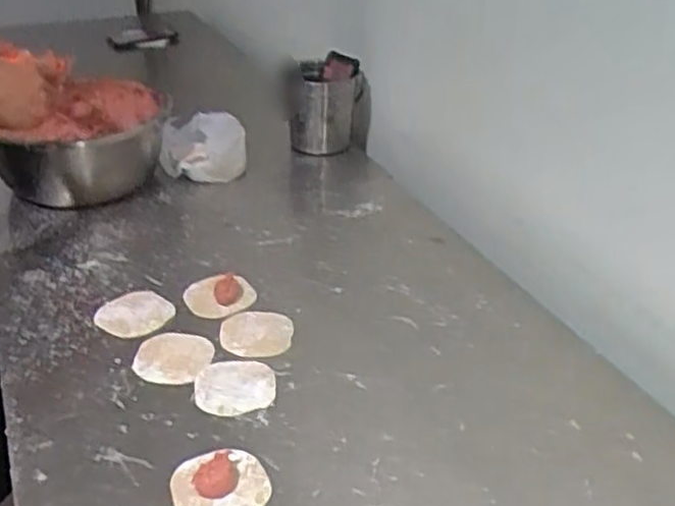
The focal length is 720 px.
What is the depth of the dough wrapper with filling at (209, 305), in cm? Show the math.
Opposite edges: (187, 308), (250, 284)
True size ≈ 8.2 cm
Apparent size = √((250 - 187)² + (308 - 284)²) = 67 px
Distance from the camera = focal length · true size / apparent size = 720 · 8.2 / 67 = 88.1 cm
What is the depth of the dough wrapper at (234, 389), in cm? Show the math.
Opposite edges: (193, 389), (276, 389)
True size ≈ 8.7 cm
Apparent size = 276 - 193 = 83 px
Distance from the camera = focal length · true size / apparent size = 720 · 8.7 / 83 = 75.5 cm
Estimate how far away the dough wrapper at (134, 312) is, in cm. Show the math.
Opposite edges: (100, 329), (170, 301)
True size ≈ 8.9 cm
Apparent size = √((170 - 100)² + (329 - 301)²) = 75 px
Distance from the camera = focal length · true size / apparent size = 720 · 8.9 / 75 = 85.4 cm
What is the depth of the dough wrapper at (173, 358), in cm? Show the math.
Opposite edges: (135, 354), (211, 362)
True size ≈ 8.4 cm
Apparent size = √((211 - 135)² + (362 - 354)²) = 76 px
Distance from the camera = focal length · true size / apparent size = 720 · 8.4 / 76 = 79.6 cm
